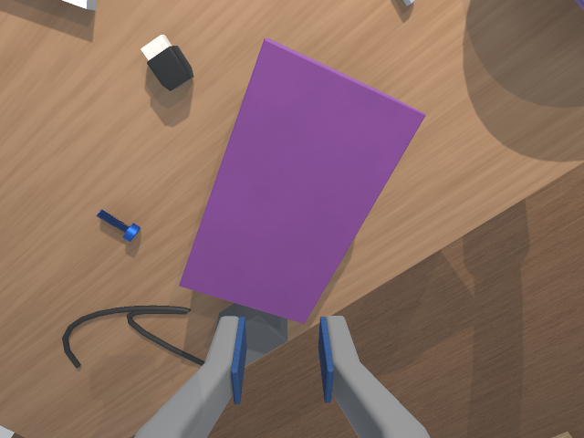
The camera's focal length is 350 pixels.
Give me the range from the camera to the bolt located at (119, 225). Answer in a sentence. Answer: I'd estimate 12 inches.
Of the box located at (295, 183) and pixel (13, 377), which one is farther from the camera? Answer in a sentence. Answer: I'd go with pixel (13, 377).
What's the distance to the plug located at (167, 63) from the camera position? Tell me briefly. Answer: 9 inches from the camera.
